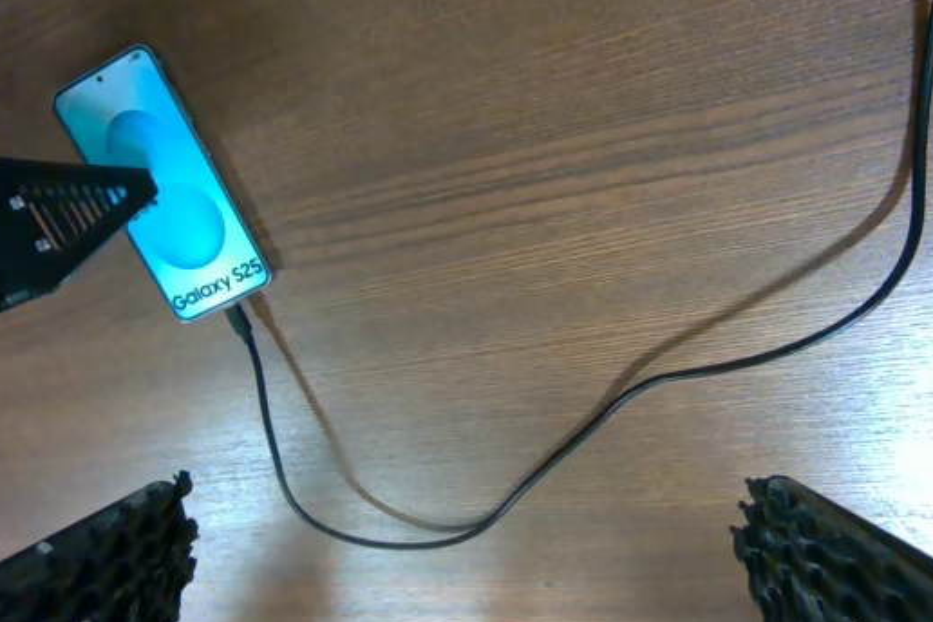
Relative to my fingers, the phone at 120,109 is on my left.
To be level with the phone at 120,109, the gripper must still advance 0.273 metres.
